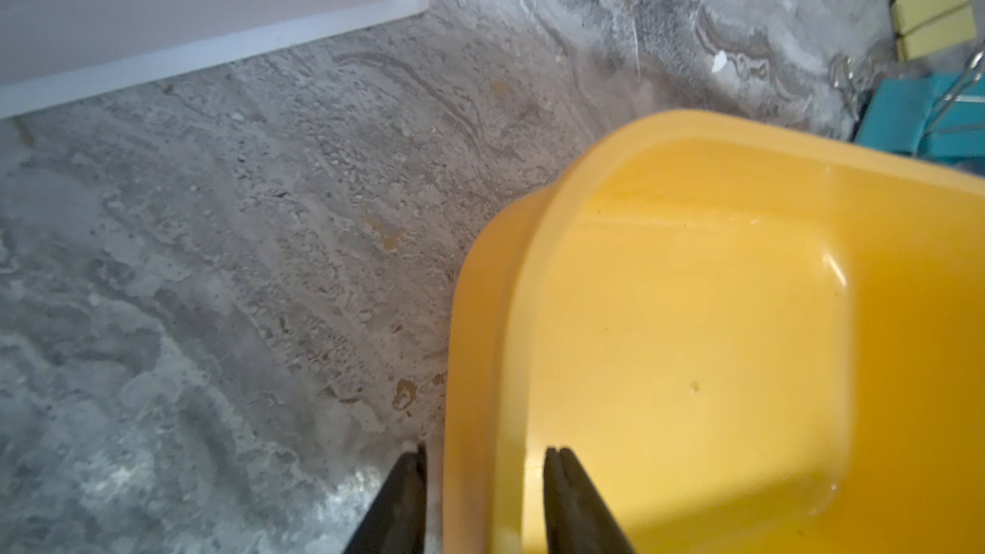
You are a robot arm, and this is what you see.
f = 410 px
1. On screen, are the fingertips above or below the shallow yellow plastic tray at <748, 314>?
In the photo, the fingertips are below the shallow yellow plastic tray at <748, 314>.
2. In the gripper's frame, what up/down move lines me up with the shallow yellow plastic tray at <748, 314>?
It's 22 mm down.
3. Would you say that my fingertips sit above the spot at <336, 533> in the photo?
Yes.
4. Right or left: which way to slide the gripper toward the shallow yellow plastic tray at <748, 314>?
Pretty sure it's right.
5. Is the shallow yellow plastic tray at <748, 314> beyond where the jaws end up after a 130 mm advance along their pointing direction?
no
